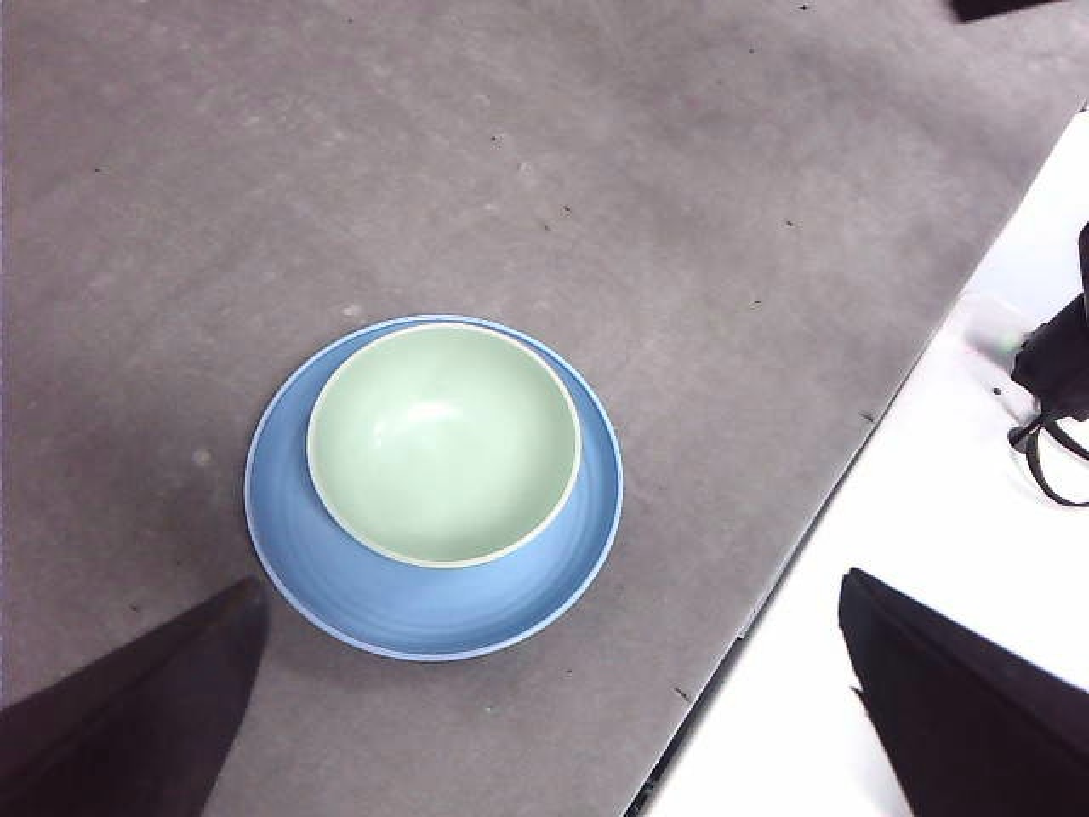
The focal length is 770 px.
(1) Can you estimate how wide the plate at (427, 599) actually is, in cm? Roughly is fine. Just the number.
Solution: 20
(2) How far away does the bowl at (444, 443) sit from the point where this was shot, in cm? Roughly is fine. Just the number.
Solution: 44
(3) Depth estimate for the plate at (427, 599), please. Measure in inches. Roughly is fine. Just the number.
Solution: 16
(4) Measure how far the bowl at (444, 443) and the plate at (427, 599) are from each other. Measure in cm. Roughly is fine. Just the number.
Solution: 9
